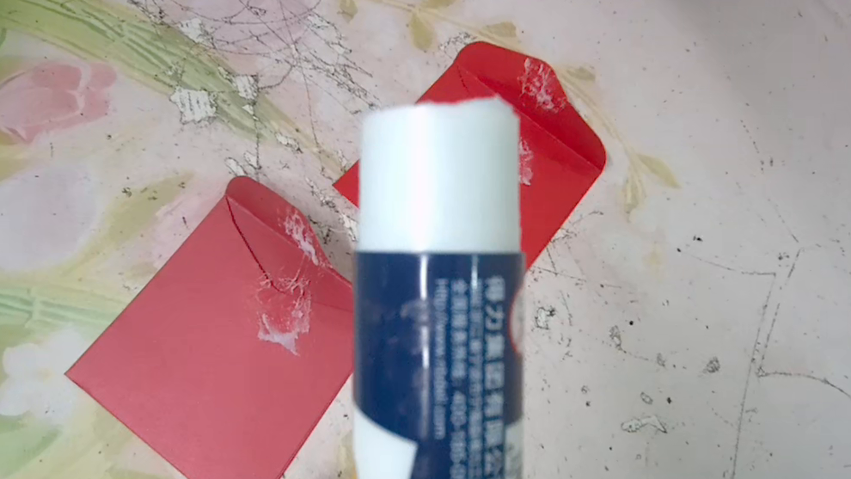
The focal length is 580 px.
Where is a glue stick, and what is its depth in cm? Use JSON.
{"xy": [437, 261], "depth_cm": 7.3}
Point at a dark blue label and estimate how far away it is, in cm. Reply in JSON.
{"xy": [437, 322], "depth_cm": 7.3}
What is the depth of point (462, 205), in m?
0.073
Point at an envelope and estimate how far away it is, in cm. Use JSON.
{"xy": [220, 365], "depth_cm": 27.8}
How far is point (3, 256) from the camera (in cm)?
29.2
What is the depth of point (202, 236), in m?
0.302
